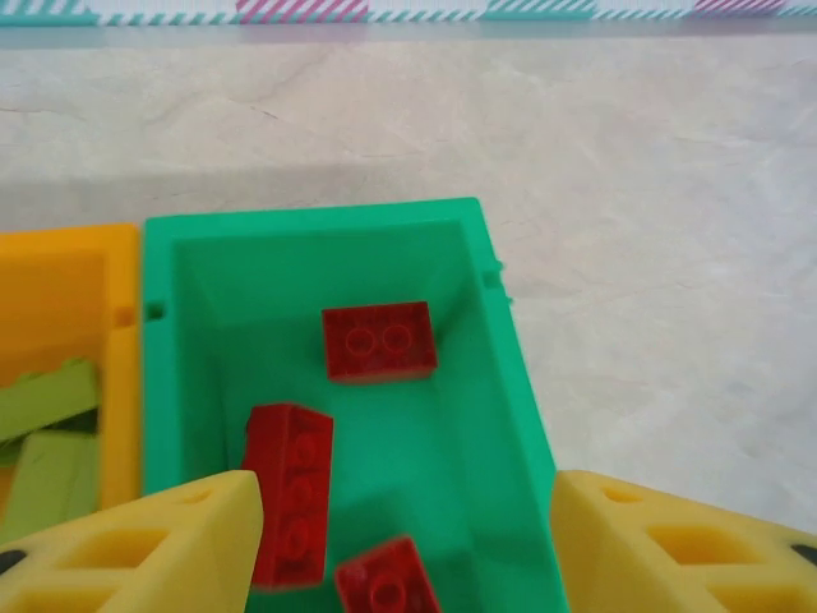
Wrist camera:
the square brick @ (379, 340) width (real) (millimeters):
33
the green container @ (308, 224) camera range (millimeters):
177
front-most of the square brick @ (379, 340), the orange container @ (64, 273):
orange container
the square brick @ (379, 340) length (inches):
2
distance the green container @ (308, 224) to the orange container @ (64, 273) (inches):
3
